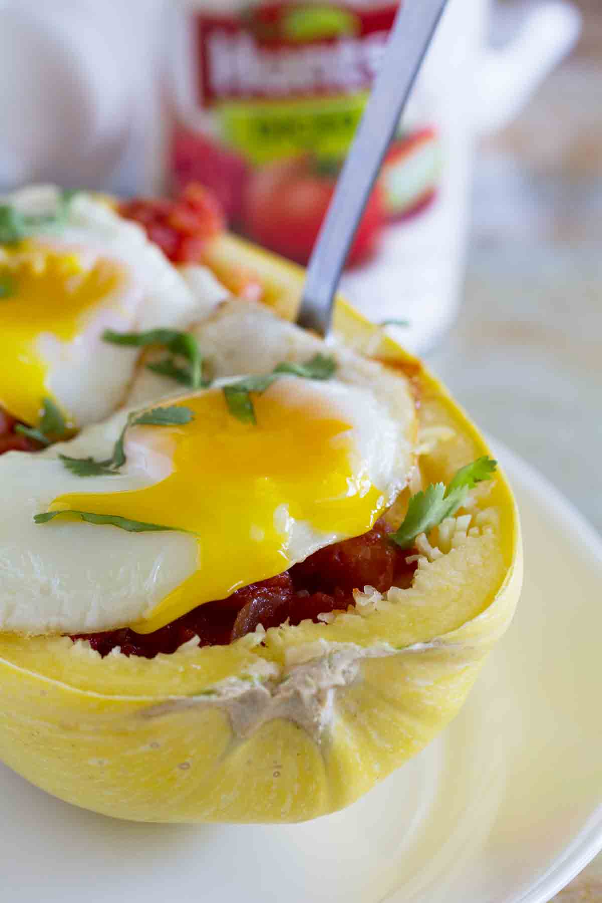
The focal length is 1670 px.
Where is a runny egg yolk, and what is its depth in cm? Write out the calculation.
Position in the image: (245, 488)
Edges: (55, 510), (355, 448)
Size in the image = √((355 − 55)² + (510 − 448)²) = 306 px
True size ≈ 6.8 cm
Depth = focal length × true size / size in the image = 1670 × 6.8 / 306 = 37.1 cm
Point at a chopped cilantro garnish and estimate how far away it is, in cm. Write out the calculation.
Position in the image: (106, 519)
Edges: (33, 515), (185, 530)
Size in the image = √((185 − 33)² + (530 − 515)²) = 153 px
True size ≈ 3.3 cm
Depth = focal length × true size / size in the image = 1670 × 3.3 / 153 = 36.0 cm
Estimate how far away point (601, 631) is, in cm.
43.2
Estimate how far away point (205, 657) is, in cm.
35.6
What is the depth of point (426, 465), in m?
0.415
